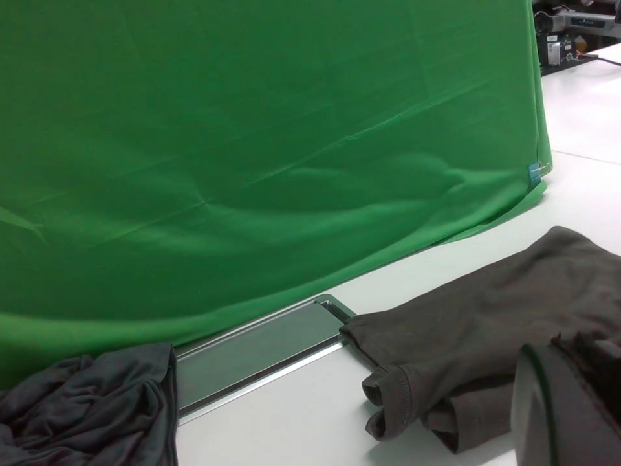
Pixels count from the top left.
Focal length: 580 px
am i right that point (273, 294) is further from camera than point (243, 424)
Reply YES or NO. YES
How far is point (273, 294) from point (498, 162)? 37.8 cm
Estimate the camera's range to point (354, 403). 53.9 cm
